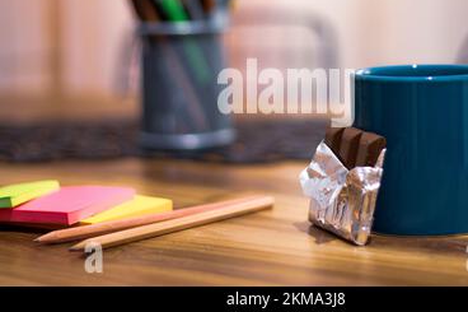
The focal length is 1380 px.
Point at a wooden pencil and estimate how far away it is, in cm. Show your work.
Pixel: (130, 222)
Edges: (36, 240), (260, 196)
Size in pixels = √((260 − 36)² + (240 − 196)²) = 228 px
True size ≈ 12.7 cm
Distance from the camera = focal length × true size / size in pixels = 1380 × 12.7 / 228 = 76.9 cm
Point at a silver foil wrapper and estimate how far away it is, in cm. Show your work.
Pixel: (341, 195)
Edges: (317, 148), (366, 242)
Size in pixels = √((366 − 317)² + (242 − 148)²) = 106 px
True size ≈ 5.9 cm
Distance from the camera = focal length × true size / size in pixels = 1380 × 5.9 / 106 = 76.8 cm
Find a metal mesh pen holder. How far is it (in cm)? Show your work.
Pixel: (182, 87)
Edges: (177, 23), (186, 149)
Size in pixels = √((186 − 177)² + (149 − 23)²) = 126 px
True size ≈ 10.4 cm
Distance from the camera = focal length × true size / size in pixels = 1380 × 10.4 / 126 = 113.9 cm
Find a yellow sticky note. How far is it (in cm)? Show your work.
Pixel: (131, 209)
Edges: (80, 222), (172, 201)
Size in pixels = √((172 − 80)² + (222 − 201)²) = 94 px
True size ≈ 5.6 cm
Distance from the camera = focal length × true size / size in pixels = 1380 × 5.6 / 94 = 82.2 cm
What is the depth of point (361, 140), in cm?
76.7
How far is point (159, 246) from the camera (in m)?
0.768
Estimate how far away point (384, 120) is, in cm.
78.0
